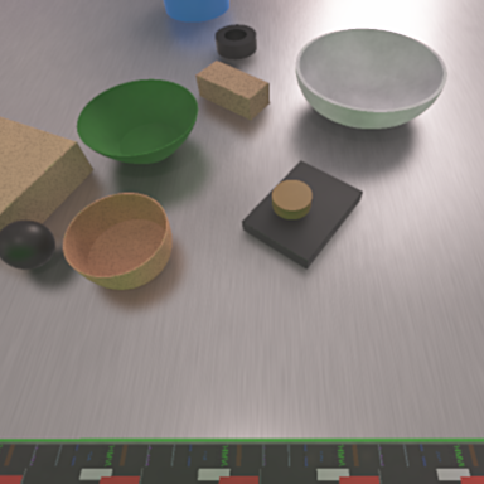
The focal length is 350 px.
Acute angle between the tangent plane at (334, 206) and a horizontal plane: 0 degrees
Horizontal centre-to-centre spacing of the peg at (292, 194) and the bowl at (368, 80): 19.3 centimetres
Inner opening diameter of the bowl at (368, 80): 15.8 centimetres
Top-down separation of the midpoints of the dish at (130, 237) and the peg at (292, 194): 15.6 centimetres
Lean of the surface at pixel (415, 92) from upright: 53 degrees
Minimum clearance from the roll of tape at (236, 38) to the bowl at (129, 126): 13.2 centimetres
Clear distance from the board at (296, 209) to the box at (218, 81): 9.9 centimetres
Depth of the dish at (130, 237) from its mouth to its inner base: 3.2 centimetres
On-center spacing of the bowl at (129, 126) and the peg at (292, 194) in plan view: 18.7 centimetres
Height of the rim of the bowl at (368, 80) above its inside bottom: 4.8 centimetres
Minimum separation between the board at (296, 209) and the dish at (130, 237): 6.3 centimetres
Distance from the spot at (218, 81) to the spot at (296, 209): 21.2 centimetres
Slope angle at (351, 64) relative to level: 36 degrees
